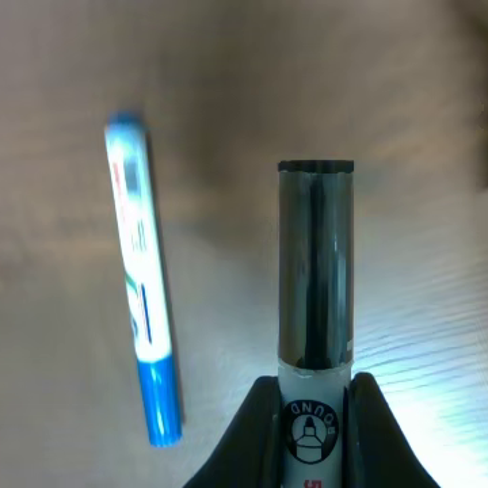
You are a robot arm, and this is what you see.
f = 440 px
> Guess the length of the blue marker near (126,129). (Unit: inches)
roughly 5.9 in
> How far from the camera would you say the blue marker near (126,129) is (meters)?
roughly 0.189 m
